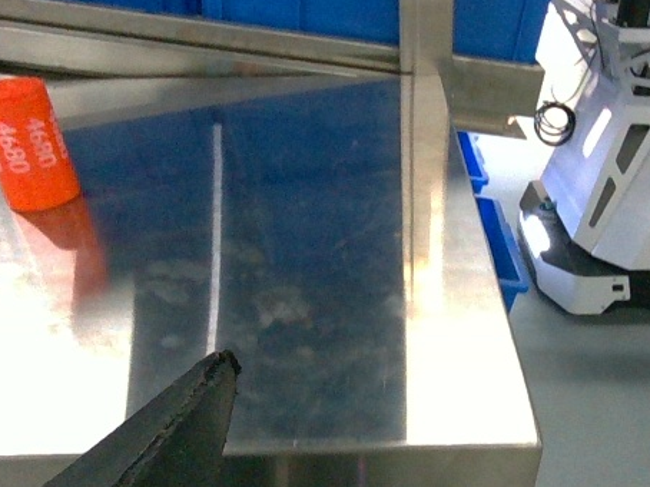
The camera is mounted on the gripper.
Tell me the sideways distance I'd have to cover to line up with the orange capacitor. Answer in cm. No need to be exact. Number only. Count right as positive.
-27
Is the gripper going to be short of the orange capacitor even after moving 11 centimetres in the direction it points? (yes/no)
Yes
